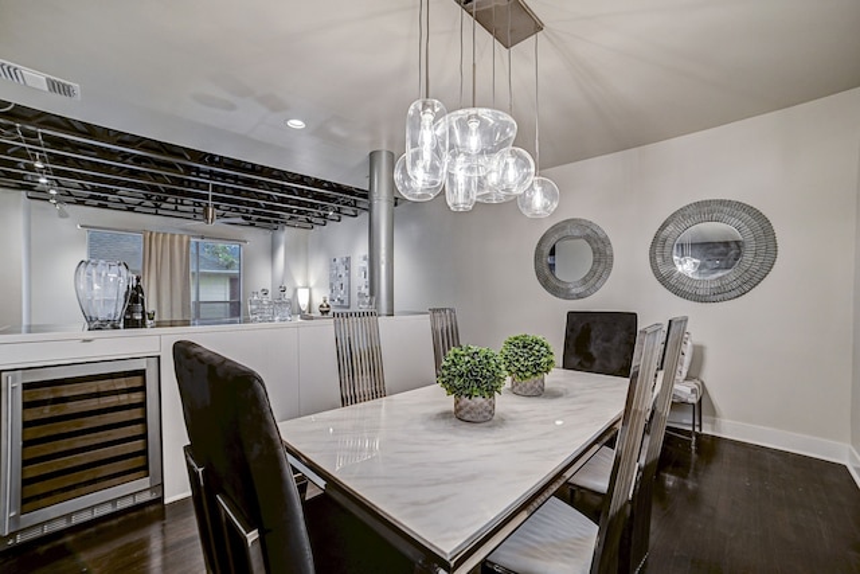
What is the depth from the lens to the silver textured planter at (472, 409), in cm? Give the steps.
Edge pixels: (453, 410), (495, 409)
True size across the line of sight ≈ 16.1 cm
Apparent size = √((495 - 453)² + (410 - 409)²) = 42 px
Focal length ≈ 370 px
Distance = focal length · true size / apparent size = 370 · 16.1 / 42 = 141.8 cm
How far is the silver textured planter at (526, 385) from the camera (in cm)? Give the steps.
Edge pixels: (510, 387), (545, 386)
True size across the line of sight ≈ 17.1 cm
Apparent size = √((545 - 510)² + (387 - 386)²) = 35 px
Distance = focal length · true size / apparent size = 370 · 17.1 / 35 = 180.8 cm
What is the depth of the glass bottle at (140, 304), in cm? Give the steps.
Edge pixels: (138, 275), (140, 327)
True size across the line of sight ≈ 32.3 cm
Apparent size = √((140 - 138)² + (327 - 275)²) = 52 px
Distance = focal length · true size / apparent size = 370 · 32.3 / 52 = 229.8 cm
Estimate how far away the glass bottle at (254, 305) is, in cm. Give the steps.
Edge pixels: (253, 291), (253, 323)
True size across the line of sight ≈ 24.3 cm
Apparent size = 323 - 291 = 32 px
Distance = focal length · true size / apparent size = 370 · 24.3 / 32 = 281.0 cm
